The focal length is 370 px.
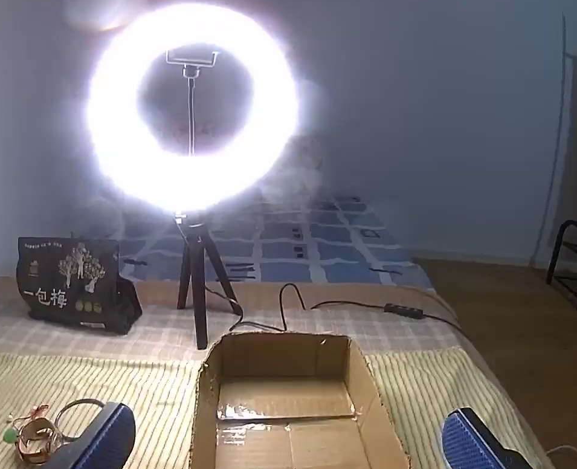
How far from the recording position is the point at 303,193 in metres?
1.31

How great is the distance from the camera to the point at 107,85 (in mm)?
430

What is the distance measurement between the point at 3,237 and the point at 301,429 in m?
0.81

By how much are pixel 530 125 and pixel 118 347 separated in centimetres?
212.6

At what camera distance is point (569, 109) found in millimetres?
1620

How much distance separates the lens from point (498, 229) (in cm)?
187.2

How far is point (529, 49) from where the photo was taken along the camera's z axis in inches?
60.58

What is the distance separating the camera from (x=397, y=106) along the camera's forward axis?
1691mm

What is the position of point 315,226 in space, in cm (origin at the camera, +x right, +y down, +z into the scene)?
(8.7, -2.7, 120.4)

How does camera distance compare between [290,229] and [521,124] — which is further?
[521,124]

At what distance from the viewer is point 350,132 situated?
1733mm

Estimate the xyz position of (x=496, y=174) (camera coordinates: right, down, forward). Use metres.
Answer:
(1.116, -0.361, 1.776)

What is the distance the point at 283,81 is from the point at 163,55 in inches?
6.49

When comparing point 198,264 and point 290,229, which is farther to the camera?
point 290,229

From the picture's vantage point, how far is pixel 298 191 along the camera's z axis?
1.31 metres

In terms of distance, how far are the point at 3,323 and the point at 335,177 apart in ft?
5.05

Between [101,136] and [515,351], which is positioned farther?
[515,351]
